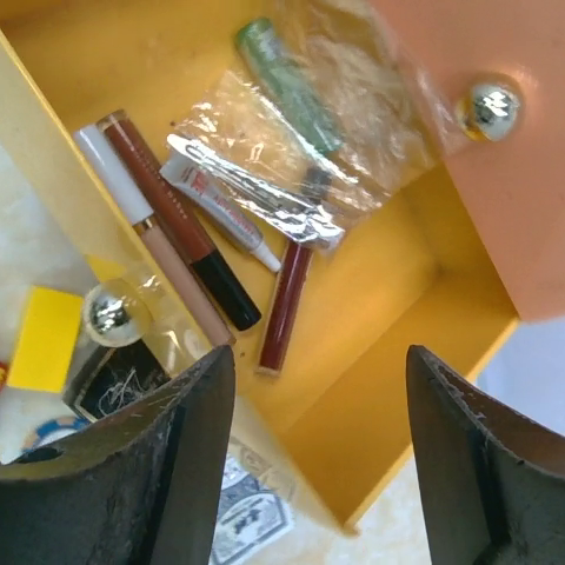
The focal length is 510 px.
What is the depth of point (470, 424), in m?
0.090
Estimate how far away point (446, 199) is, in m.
0.276
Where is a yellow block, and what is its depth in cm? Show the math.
Pixel: (52, 318)
Opposite edges: (33, 389), (58, 292)
Span in the image = √((58 − 33)² + (389 − 292)²) = 100 px
True span ≈ 4.9 cm
Depth = focal length × true span / span in the image = 510 × 4.9 / 100 = 25.0 cm
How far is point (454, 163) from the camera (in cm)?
19.6
